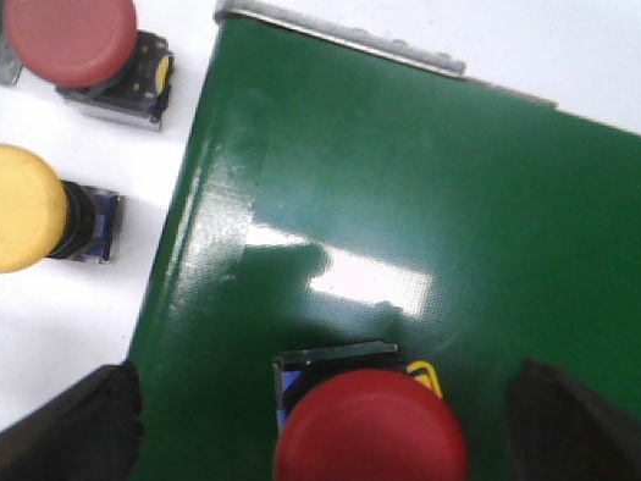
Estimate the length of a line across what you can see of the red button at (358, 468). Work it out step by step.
Physical span ≈ 4.1 cm
Edge pixels: (274, 468), (467, 468)
Apparent span = 467 − 274 = 193 px
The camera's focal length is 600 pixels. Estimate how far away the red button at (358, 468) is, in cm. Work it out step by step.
Depth = focal length × physical span / apparent span = 600 × 4.1 / 193 = 12.7 cm
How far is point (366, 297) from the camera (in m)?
0.190
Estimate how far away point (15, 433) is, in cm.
8.2
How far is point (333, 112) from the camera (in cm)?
18.8
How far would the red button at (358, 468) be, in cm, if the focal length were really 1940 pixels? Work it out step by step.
Depth = focal length × physical span / apparent span = 1940 × 4.1 / 193 = 41.2 cm
